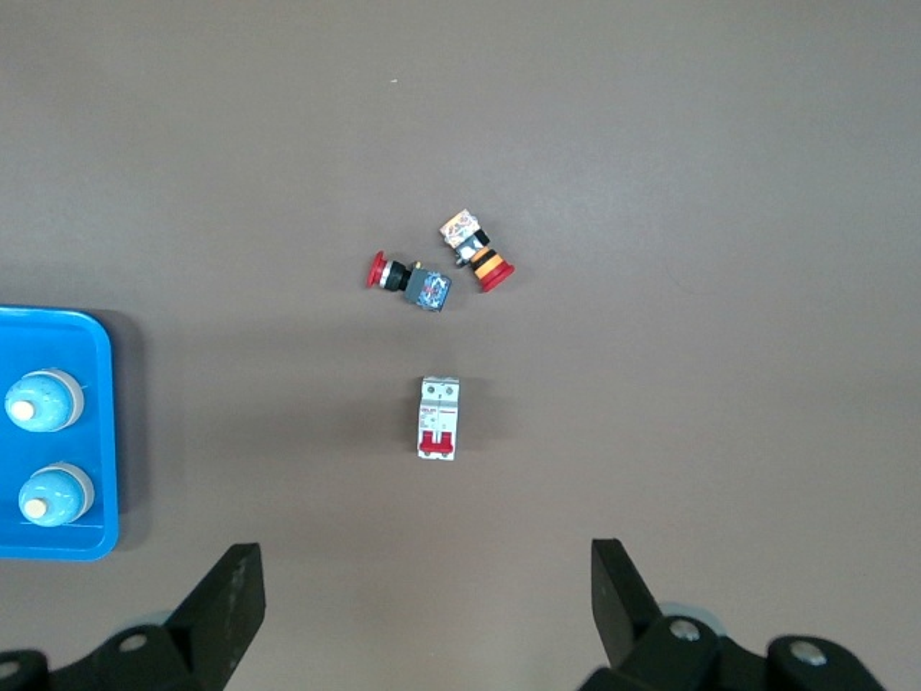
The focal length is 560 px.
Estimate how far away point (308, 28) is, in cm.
52.2
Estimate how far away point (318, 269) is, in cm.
56.0
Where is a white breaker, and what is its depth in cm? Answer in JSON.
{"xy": [436, 442], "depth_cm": 52.0}
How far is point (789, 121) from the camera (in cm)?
54.0
